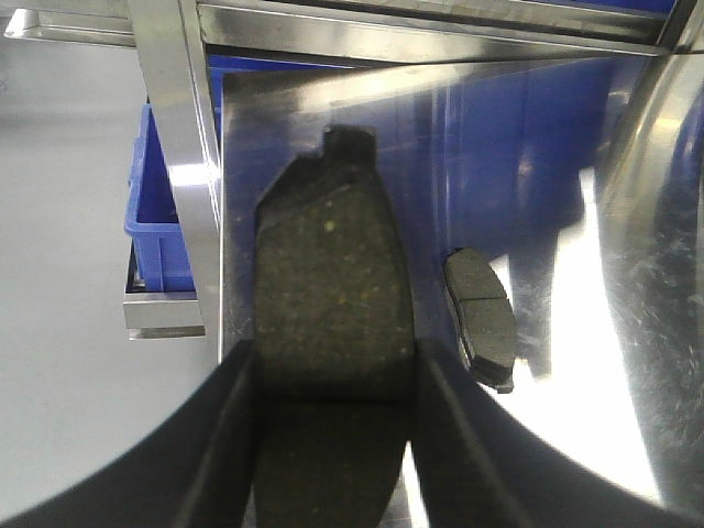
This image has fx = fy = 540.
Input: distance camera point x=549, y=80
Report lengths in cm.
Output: 60.1
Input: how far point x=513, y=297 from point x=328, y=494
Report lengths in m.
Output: 0.283
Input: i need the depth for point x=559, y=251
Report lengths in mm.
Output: 416
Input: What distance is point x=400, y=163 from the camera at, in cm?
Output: 48.8
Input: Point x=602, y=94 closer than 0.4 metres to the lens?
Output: no
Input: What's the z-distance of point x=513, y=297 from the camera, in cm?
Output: 38.3
